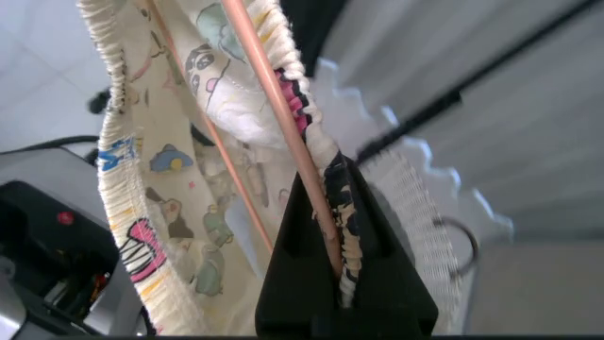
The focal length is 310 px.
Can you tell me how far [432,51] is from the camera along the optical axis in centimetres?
108.9

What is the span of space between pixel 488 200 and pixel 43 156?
1746 millimetres

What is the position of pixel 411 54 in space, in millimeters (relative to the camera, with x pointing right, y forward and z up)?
(415, 1130, 434)

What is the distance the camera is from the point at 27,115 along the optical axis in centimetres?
89.5

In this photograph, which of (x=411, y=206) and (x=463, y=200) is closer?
(x=411, y=206)

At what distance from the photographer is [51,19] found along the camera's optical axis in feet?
3.296

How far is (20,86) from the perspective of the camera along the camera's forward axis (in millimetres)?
910

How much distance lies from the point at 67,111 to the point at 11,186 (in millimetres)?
400

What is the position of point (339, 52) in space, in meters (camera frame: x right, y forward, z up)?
(0.164, 1.306, 0.508)

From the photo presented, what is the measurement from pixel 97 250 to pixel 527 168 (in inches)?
59.70

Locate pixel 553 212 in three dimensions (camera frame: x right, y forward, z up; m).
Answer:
(1.132, 1.340, -0.193)

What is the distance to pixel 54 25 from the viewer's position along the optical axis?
1003mm

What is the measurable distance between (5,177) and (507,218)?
6.310ft

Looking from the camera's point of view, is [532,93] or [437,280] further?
[532,93]

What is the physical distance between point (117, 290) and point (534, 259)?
1.467 metres

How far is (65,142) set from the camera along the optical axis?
0.908 meters

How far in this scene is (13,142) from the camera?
2.829ft

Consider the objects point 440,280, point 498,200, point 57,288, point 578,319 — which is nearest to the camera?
point 57,288

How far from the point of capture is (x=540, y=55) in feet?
3.025

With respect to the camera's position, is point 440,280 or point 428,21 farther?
point 428,21

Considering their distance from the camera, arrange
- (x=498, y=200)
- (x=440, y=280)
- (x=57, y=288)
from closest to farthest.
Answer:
(x=57, y=288), (x=440, y=280), (x=498, y=200)

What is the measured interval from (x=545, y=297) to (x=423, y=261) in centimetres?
64.5

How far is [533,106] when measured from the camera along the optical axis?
3.428ft
